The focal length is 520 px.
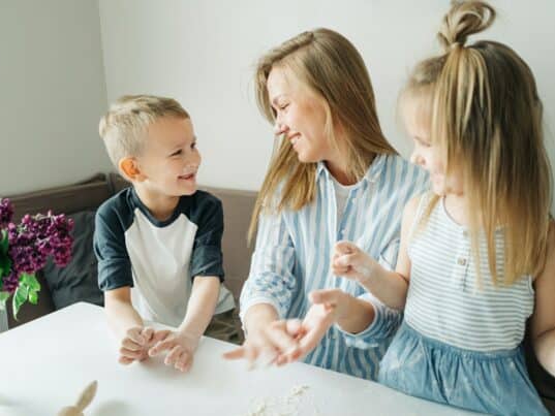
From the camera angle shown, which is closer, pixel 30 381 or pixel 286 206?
pixel 30 381

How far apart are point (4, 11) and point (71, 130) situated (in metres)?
0.58

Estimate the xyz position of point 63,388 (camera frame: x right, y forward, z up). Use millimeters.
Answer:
(-404, 974, -341)

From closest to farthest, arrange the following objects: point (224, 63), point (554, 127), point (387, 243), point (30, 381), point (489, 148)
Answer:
point (489, 148)
point (30, 381)
point (387, 243)
point (554, 127)
point (224, 63)

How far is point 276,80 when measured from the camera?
3.96ft

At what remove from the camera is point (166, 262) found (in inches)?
53.9

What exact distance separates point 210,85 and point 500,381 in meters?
1.70

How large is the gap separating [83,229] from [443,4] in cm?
165

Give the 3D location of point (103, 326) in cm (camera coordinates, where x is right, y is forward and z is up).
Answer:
(-41, 122, -28)

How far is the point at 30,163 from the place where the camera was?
2.37 m

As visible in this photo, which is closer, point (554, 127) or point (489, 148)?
point (489, 148)

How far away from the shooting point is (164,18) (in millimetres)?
2304

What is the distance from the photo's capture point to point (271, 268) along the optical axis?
49.1 inches

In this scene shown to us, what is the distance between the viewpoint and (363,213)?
4.02 feet

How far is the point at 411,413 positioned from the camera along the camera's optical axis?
0.84 meters

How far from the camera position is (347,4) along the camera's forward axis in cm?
174

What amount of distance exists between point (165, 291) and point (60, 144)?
4.67 ft

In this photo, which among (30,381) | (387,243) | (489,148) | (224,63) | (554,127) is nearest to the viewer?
(489,148)

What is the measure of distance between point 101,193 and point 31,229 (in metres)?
1.66

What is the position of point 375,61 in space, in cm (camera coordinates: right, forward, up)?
(33, 171, 49)

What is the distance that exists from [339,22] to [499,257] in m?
1.14

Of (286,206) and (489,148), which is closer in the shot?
(489,148)

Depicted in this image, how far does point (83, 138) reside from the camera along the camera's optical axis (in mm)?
2577
